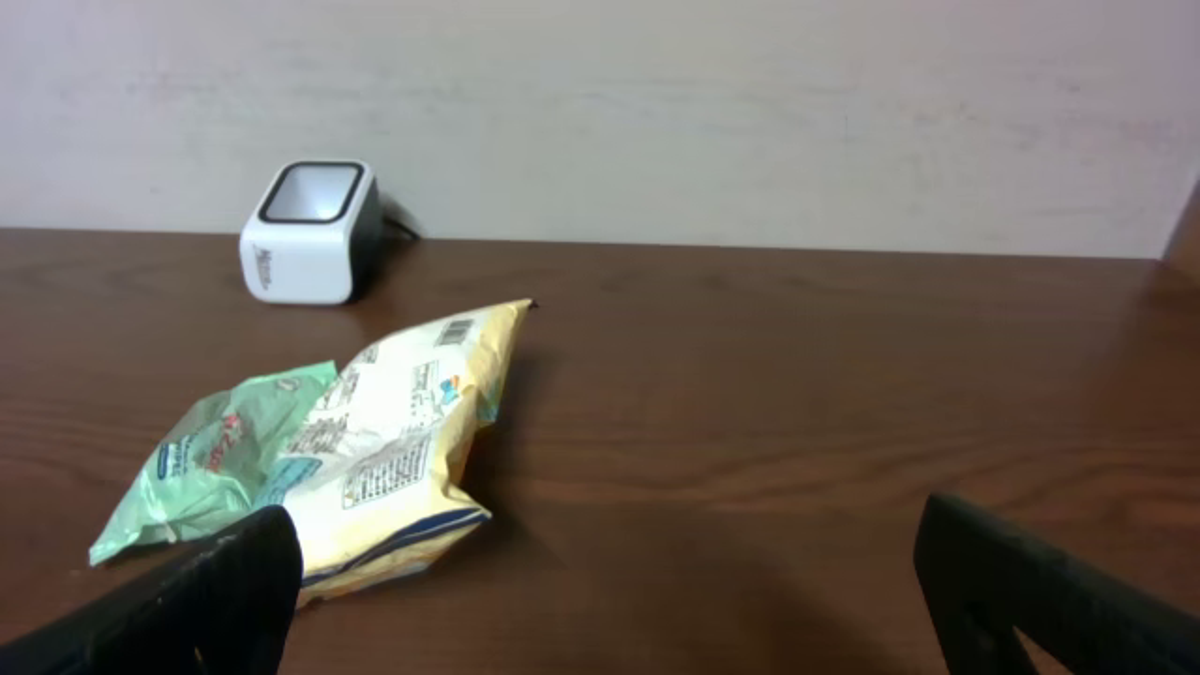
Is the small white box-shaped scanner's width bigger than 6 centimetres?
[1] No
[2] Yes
2
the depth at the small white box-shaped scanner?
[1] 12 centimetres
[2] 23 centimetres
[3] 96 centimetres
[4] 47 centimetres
4
